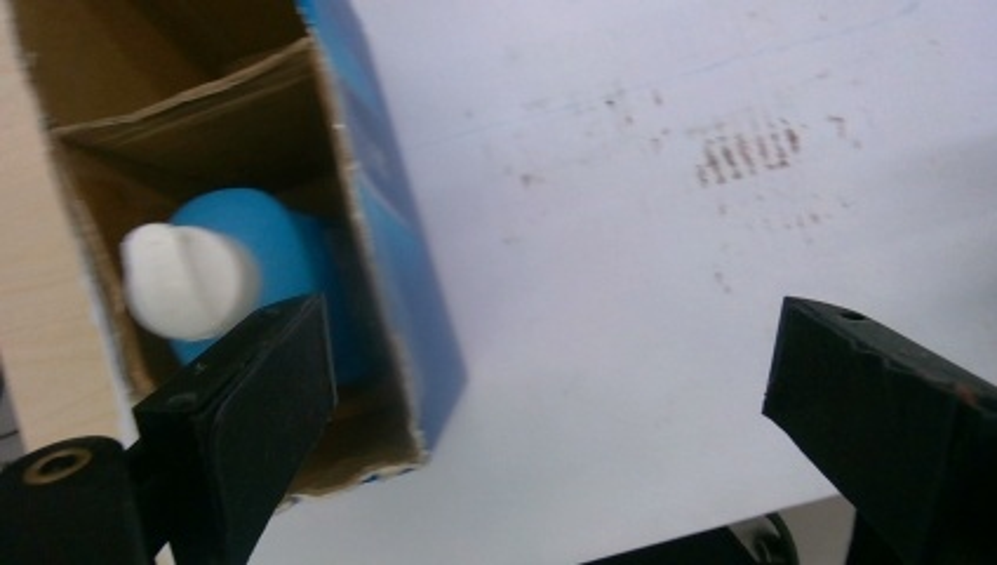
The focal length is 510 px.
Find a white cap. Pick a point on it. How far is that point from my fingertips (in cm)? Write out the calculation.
Where the fingertips would meet: pixel (542, 317), depth ≈ 11.4 cm
White cap: pixel (191, 271), depth ≈ 14.0 cm
Forward = object depth - fingertip depth = 14.0 - 11.4 = 2.6 cm
Right of the fingertips ≈ -9.5 cm
Down from the fingertips ≈ -1.1 cm
Straight-line distance = sqrt(forward^2 + right^2 + down^2) = sqrt(2.6^2 + (-9.5)^2 + (-1.1)^2) = 9.9 cm
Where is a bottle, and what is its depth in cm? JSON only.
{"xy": [236, 255], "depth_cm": 15.2}
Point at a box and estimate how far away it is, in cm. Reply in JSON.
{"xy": [198, 100], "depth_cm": 18.0}
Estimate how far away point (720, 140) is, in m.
0.340
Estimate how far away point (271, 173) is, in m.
0.284
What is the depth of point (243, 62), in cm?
32.9
